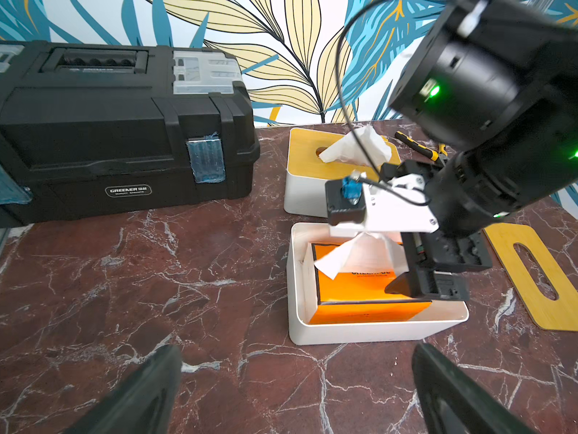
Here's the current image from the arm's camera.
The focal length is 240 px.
real distance the spot at pixel <260, 294> to the spot at pixel <147, 126>: 26.3 cm
the spot at pixel <135, 78> distance from viewpoint: 33.7 cm
estimated depth of the spot at pixel <529, 328>: 38.5 cm
camera depth of the spot at pixel <437, 326>: 29.9 cm
lens-to-spot at pixel <312, 414> distance: 29.0 cm
depth at the spot at pixel <529, 85>: 12.5 cm
